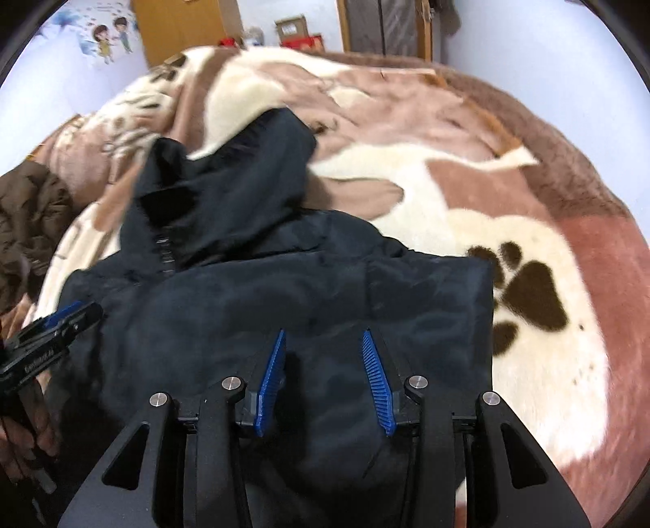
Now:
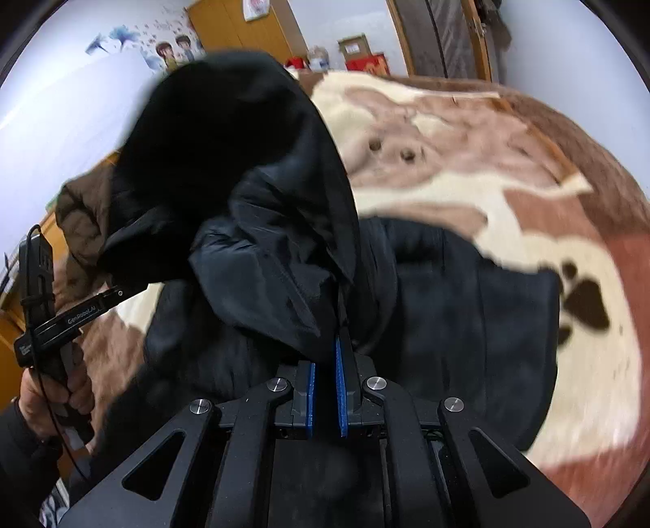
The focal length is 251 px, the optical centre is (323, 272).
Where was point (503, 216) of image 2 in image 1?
[424, 189]
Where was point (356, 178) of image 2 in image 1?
hidden
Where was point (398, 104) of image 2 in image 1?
[318, 77]
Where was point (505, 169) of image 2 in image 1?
[431, 140]
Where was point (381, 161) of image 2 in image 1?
hidden
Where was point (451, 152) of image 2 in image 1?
[370, 124]
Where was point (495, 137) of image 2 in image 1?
[423, 109]
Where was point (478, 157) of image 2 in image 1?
[401, 128]
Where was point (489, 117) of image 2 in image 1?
[419, 90]
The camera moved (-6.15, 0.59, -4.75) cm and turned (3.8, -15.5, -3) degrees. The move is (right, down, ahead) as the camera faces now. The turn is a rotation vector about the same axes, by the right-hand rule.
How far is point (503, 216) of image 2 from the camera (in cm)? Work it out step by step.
Match in image 1: (424, 189)
Lens distortion: too large to triangulate
Depth by eye ≈ 28.2 cm
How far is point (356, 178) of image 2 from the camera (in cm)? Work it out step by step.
Match in image 1: hidden, so can't triangulate
Depth by eye ≈ 47.8 cm
